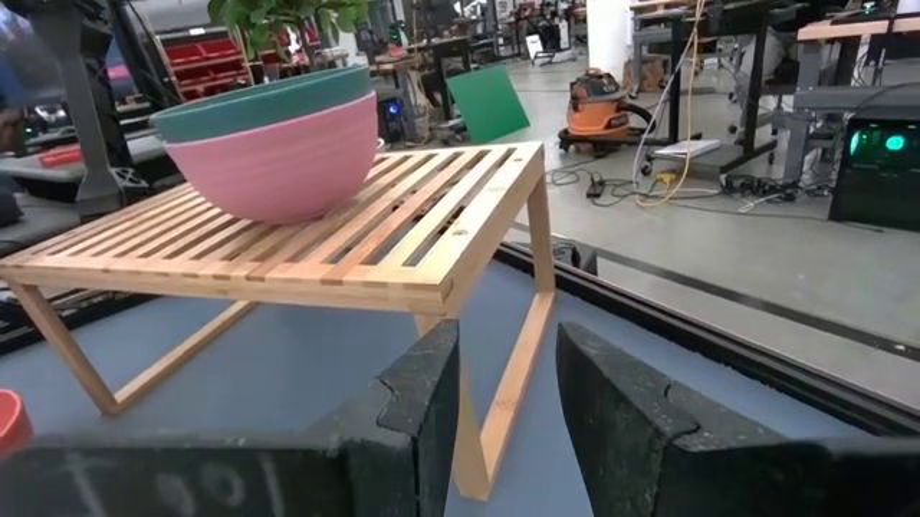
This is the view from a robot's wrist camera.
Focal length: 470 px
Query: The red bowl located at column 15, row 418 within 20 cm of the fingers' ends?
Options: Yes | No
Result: No
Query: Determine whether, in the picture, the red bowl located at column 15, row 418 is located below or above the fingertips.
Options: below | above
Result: below
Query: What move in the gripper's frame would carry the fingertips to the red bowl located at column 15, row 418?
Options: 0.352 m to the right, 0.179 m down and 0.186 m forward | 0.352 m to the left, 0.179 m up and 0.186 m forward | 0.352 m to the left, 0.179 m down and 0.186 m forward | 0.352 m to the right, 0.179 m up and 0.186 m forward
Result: 0.352 m to the left, 0.179 m down and 0.186 m forward
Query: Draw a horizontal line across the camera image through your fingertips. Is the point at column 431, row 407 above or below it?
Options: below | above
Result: below
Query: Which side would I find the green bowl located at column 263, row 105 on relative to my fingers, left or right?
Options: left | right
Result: left
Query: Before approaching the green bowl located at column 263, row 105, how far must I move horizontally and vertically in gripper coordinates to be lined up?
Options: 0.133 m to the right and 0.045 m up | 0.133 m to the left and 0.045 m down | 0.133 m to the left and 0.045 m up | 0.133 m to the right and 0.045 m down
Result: 0.133 m to the left and 0.045 m up
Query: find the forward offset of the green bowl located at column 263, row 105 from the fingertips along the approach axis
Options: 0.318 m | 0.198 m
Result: 0.198 m
